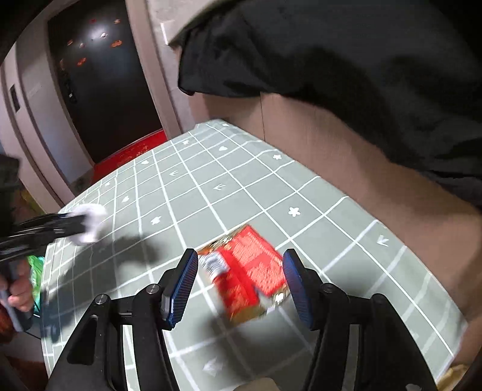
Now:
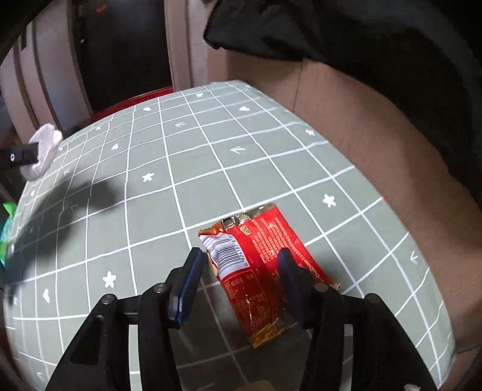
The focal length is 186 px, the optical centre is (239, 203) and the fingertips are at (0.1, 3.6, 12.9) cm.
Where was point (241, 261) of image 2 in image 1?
[225, 267]
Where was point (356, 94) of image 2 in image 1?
[305, 114]
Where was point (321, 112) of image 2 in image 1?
[284, 136]
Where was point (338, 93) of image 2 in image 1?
[292, 117]
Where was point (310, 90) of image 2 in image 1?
[272, 119]
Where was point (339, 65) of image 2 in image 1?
[286, 93]
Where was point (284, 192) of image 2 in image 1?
[256, 213]
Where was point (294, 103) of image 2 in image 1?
[264, 133]
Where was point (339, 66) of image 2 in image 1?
[287, 94]
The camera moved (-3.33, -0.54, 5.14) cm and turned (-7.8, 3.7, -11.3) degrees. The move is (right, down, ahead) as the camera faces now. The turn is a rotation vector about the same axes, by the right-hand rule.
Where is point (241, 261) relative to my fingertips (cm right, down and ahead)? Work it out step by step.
Same point in image 1: (225, 267)
Lens distortion: small
Without the rotation = (225, 267) rotated by (7.8, -3.7, 11.3) degrees = (204, 235)
Disparity in x = 204 - 241 = -37 px
Pixels from centre = 204 - 239 = -35 px
Depth = (focal length * move right - pixels from centre * move ahead) / disparity = (186 * (-3.33) - (-35) * 5.14) / (-37) = (-619.38 - (-179.9)) / (-37) = -439.48 / (-37) = 11.9 cm
Right of the camera = (x - centre x) * depth / focal length = (241 - 239) * 11.9 / 186 = 0.1 cm
Down from the camera = (y - centre y) * depth / focal length = (261 - 203) * 11.9 / 186 = 3.7 cm
Offset = (right, down, depth) - fingertips = (0.1, 3.7, 11.9) - (0.1, 3.6, 12.9) = (0.0, 0.1, -1.0) cm
Would closing now pinch that exact spot? yes
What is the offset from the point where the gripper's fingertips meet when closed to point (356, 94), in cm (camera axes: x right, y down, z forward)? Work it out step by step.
Same point in image 1: (305, 114)
Lens distortion: too large to triangulate
Depth by eye ≈ 14.5 cm
Right of the camera ≈ 12.7 cm
Down from the camera ≈ -11.9 cm
Offset = (right, down, depth) - fingertips = (12.7, -11.9, 14.5) - (0.1, 3.6, 12.9) = (12.6, -15.5, 1.6) cm
Would closing now pinch that exact spot? no
